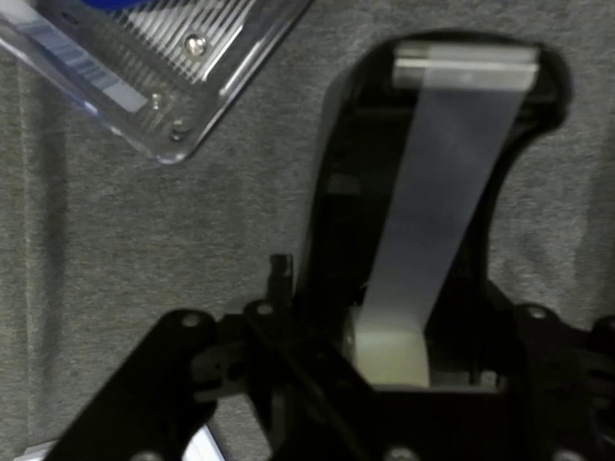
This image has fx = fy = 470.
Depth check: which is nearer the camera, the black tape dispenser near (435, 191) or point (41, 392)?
black tape dispenser near (435, 191)

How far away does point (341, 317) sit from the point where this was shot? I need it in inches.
5.1

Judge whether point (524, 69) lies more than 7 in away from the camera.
No

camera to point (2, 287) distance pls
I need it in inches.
9.5

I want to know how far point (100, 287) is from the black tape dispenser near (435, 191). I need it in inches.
7.8

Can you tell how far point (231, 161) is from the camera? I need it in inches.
8.7

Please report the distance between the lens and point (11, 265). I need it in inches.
9.3

